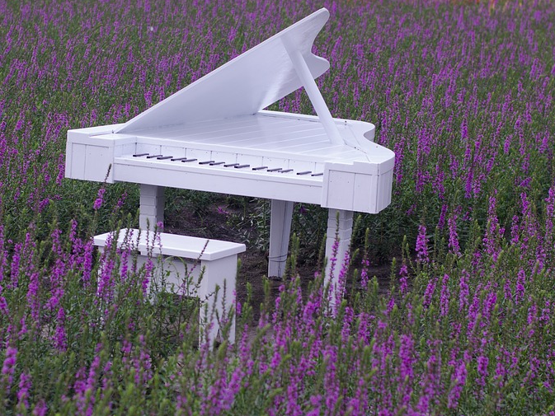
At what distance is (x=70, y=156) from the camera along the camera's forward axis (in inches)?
167

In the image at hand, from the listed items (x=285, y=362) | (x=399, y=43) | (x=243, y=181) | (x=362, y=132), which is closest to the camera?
(x=285, y=362)

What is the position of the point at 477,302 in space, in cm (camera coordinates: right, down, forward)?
(55, 26, 337)

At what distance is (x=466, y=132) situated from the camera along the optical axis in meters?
6.15

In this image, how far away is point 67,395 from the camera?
2852mm

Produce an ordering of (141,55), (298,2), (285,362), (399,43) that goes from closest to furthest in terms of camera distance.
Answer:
(285,362), (141,55), (399,43), (298,2)

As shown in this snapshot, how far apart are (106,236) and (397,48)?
235 inches

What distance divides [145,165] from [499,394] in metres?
1.78

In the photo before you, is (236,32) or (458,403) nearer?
(458,403)

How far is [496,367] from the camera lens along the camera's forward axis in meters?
2.95

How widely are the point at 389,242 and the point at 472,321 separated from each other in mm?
2247

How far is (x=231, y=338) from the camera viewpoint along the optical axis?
12.9 feet

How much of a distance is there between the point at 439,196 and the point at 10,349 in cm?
329

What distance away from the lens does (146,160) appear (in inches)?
162

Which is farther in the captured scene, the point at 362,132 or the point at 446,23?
the point at 446,23

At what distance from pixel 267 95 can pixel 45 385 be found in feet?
8.20

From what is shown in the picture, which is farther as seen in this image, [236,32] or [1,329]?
[236,32]

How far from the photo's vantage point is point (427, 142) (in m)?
5.84

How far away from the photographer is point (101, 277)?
3293 mm

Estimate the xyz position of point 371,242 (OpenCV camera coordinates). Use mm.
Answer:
(428, 158, 5531)

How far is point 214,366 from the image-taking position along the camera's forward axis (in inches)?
99.5

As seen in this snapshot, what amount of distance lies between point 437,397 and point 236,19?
830cm

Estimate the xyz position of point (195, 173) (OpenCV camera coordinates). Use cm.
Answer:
(-28, -12, 404)
